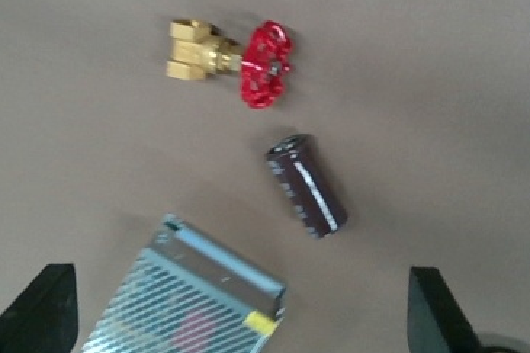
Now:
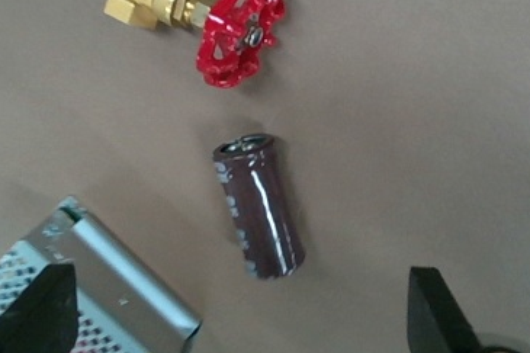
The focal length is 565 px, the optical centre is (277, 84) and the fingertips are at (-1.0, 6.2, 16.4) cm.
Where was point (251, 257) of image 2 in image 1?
[310, 223]
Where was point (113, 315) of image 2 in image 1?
[221, 289]
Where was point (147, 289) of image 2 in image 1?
[239, 267]
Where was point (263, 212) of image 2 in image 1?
[309, 191]
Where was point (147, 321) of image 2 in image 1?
[245, 290]
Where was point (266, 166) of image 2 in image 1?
[304, 156]
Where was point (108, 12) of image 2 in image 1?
[169, 75]
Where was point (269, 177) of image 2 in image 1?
[308, 164]
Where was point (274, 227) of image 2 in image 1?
[320, 199]
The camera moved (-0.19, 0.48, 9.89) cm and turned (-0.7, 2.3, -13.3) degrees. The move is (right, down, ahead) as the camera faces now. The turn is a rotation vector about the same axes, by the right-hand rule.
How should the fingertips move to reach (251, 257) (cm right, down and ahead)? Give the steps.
Match in image 1: (310, 223)
Lens distortion: small
Corrected for the turn = (310, 223) rotated by (0.7, -2.3, 13.3) degrees = (255, 217)
Shift in y = 217 - 257 = -40 px
Pixels from centre = 217 - 84 = 133 px
Depth = (focal length · move down - pixels from centre · move ahead) / shift = (565 · 0.48 - 133 · 9.89) / (-40) = (271.2 - 1315.37) / (-40) = -1044.17 / (-40) = 26.1 cm
Right of the camera = (x - centre x) · depth / focal length = (251 - 277) · 26.1 / 565 = -1.2 cm
Down from the camera = (y - centre y) · depth / focal length = (257 - 84) · 26.1 / 565 = 8.0 cm
Offset = (right, down, depth) - fingertips = (-1.2, 8.0, 26.1) - (-1.0, 6.2, 16.4) = (-0.2, 1.8, 9.7) cm
Between the fingers? no
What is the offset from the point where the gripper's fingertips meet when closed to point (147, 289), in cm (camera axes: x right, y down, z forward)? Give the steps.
Match in image 1: (239, 267)
Lens distortion: small
Corrected for the turn = (239, 267) rotated by (0.7, -2.3, 13.3) degrees = (176, 244)
Shift in y = 244 - 289 = -45 px
Pixels from centre = 244 - 84 = 160 px
Depth = (focal length · move down - pixels from centre · move ahead) / shift = (565 · 0.48 - 160 · 9.89) / (-45) = (271.2 - 1582.4) / (-45) = -1311.2 / (-45) = 29.1 cm
Right of the camera = (x - centre x) · depth / focal length = (147 - 277) · 29.1 / 565 = -6.7 cm
Down from the camera = (y - centre y) · depth / focal length = (289 - 84) · 29.1 / 565 = 10.6 cm
Offset = (right, down, depth) - fingertips = (-6.7, 10.6, 29.1) - (-1.0, 6.2, 16.4) = (-5.7, 4.4, 12.7) cm
Between the fingers? no
